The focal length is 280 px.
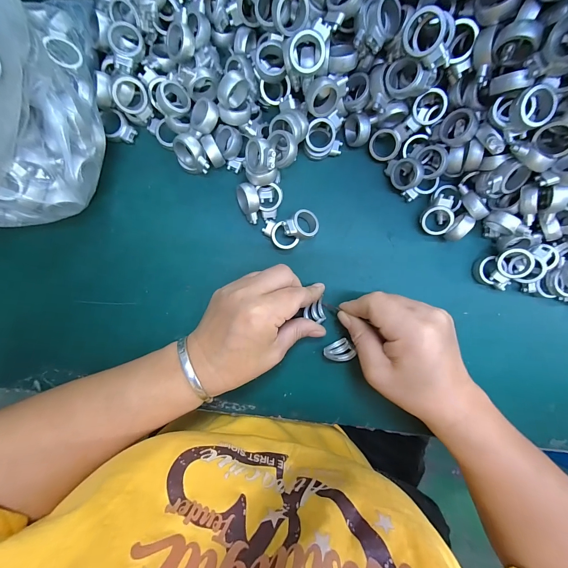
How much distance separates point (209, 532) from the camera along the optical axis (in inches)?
6.06

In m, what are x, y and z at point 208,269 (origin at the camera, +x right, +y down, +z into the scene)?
(-0.069, -0.014, 0.262)

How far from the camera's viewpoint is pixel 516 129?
0.203 metres

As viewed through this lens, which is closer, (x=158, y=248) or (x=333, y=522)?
(x=333, y=522)

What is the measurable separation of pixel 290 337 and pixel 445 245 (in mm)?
168

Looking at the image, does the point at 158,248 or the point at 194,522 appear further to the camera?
the point at 158,248

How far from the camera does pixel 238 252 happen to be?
0.259 m

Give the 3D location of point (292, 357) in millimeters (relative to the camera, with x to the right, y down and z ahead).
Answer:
(8, 69, 266)

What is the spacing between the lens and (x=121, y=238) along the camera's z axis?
0.259m

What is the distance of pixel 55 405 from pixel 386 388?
237 millimetres

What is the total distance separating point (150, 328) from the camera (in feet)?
0.864

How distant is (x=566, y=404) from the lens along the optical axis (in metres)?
0.273

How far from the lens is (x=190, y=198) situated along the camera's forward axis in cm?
26.1

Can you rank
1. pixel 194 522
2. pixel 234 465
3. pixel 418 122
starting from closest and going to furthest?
pixel 194 522 → pixel 234 465 → pixel 418 122

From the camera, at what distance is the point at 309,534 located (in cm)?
15.5

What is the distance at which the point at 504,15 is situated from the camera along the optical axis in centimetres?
18.5

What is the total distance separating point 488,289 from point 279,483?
0.804 feet

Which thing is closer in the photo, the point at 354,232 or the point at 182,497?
the point at 182,497

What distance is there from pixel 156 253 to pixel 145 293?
0.126 feet

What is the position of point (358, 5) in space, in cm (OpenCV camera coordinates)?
(5.2, -19.4, 19.8)

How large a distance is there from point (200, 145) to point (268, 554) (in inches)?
10.91

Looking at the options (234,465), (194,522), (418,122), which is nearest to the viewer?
(194,522)

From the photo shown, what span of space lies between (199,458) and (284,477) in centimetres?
6.2
